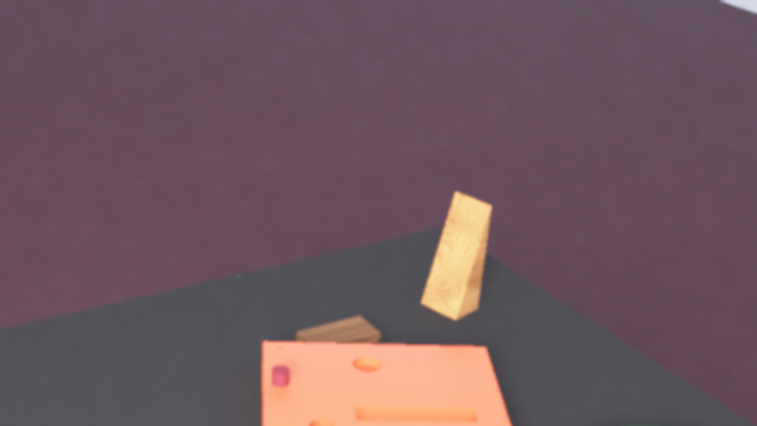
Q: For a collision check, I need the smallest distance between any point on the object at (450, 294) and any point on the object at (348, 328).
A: 78 millimeters
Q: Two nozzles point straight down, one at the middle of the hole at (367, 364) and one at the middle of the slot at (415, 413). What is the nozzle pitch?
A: 78 millimeters
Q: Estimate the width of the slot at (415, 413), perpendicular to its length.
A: 19 millimeters
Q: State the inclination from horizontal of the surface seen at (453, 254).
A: 73 degrees
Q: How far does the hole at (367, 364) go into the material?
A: 8 millimeters
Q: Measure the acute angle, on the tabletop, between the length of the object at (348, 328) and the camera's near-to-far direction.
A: 54 degrees
